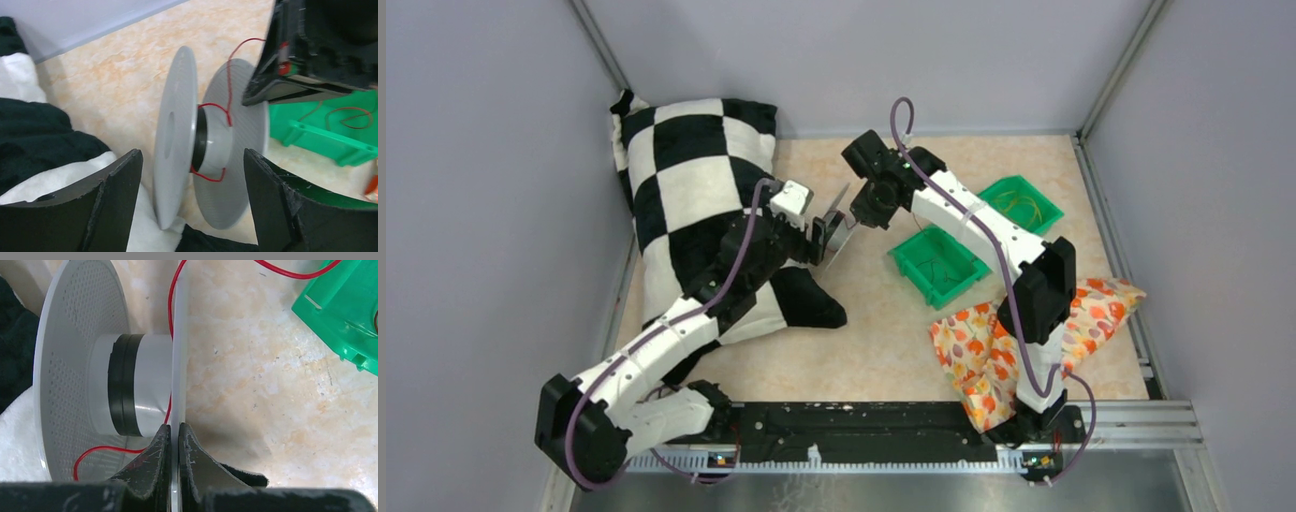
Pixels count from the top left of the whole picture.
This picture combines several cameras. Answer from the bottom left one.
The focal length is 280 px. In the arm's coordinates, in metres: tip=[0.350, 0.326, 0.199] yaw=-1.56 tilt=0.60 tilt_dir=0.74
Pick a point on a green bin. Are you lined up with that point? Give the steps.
Green bin: at (359, 312)
Spot straight below the gripper: (247, 348)
Gap right in the picture ≈ 0.095 m
Gap up in the picture ≈ 0.045 m
Picture right, in the arm's axes = (cos(yaw), sin(yaw)) = (cos(-1.56), sin(-1.56)) = (0.011, -1.000)
Picture up, in the arm's axes = (-sin(yaw), cos(yaw)) = (1.000, 0.011)
Move = gap right × picture right + gap up × picture up = 0.095 × (0.011, -1.000) + 0.045 × (1.000, 0.011) = (0.046, -0.095) m
Goal = tip + move = (0.350, 0.326) + (0.046, -0.095) = (0.396, 0.231) m
Distance to move = √(0.046² + (-0.095)²) = 0.106 m
Lined up (within 0.02 m)? 0.106 ≥ 0.02, so no
